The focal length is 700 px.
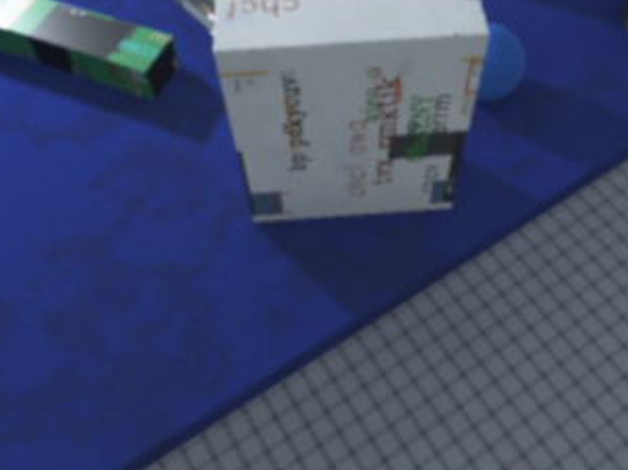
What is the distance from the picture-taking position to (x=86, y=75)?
0.640 m

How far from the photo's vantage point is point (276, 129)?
1.500 ft

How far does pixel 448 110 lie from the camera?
1.471 feet

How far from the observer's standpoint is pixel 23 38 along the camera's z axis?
62.7 centimetres

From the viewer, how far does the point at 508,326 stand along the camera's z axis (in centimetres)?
128.3

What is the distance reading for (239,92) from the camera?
422 mm

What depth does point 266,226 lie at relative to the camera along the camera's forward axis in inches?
22.12
